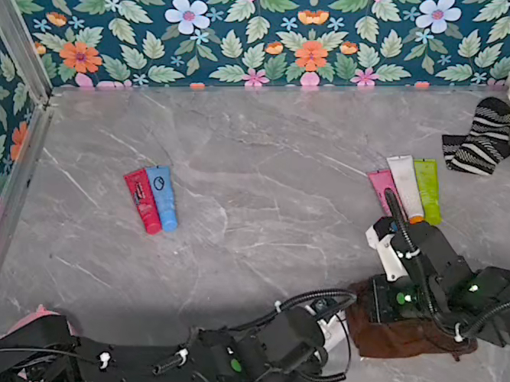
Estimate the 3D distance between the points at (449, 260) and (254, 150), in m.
0.522
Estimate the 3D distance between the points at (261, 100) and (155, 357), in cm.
73.2
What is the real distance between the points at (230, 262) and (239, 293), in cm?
5.9
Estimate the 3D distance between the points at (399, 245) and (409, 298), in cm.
9.8
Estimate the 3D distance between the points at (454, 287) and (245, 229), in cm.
42.9
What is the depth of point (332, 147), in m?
1.127
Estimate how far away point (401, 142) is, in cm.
113.7
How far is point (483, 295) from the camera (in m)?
0.634
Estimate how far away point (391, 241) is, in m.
0.722
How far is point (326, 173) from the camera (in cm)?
108.7
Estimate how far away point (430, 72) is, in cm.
123.2
